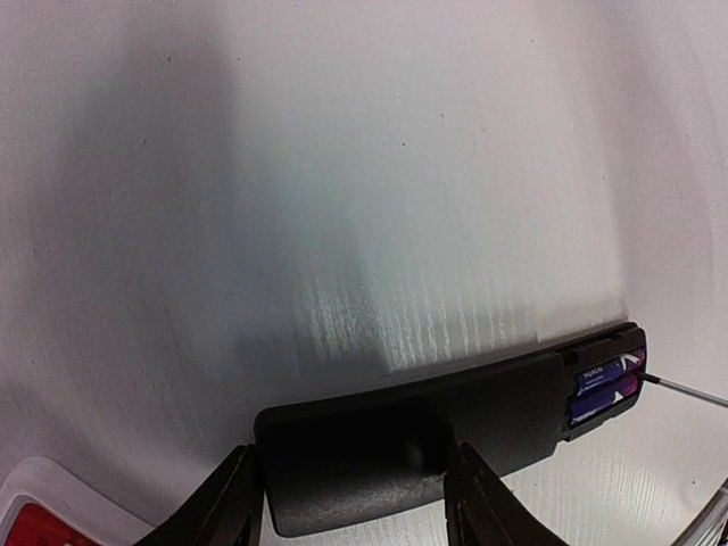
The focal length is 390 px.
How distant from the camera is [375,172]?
0.331ft

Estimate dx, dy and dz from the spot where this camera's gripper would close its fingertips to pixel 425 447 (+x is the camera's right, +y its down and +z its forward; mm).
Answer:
(20, -4, 2)

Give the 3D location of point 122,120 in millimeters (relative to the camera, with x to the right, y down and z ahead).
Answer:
(-59, -37, 82)

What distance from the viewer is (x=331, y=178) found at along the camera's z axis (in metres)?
0.098

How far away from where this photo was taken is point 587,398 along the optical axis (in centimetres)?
11.4

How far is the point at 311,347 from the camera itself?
3.87 inches

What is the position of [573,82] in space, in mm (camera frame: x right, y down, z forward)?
(85, -71, 121)

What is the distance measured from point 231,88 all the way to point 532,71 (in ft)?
0.331

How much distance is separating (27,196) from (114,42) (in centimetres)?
4.7

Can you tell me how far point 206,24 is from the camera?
0.283ft

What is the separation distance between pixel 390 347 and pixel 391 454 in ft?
0.096

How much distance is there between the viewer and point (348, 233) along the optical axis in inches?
3.92

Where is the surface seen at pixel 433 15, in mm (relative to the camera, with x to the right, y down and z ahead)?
(26, -80, 104)

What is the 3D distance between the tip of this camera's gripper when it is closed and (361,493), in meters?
0.008

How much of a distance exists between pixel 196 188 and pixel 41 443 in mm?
87

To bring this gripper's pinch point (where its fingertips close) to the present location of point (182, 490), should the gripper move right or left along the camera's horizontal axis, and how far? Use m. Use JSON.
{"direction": "left", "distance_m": 0.048}

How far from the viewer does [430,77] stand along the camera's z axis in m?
0.104

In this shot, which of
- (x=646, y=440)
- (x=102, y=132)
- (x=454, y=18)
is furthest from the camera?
(x=646, y=440)

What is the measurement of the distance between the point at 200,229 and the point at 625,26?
208mm

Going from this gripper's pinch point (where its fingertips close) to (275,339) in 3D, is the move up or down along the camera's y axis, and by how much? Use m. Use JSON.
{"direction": "up", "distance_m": 0.034}

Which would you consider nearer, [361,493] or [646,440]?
[361,493]

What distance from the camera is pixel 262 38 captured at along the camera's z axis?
9.1 centimetres

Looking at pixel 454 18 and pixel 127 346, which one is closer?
pixel 127 346

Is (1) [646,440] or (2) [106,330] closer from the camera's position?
(2) [106,330]

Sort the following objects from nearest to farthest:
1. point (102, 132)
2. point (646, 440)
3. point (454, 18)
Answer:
point (102, 132), point (454, 18), point (646, 440)

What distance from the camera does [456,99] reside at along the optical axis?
10.7 centimetres

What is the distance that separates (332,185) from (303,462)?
7.0cm
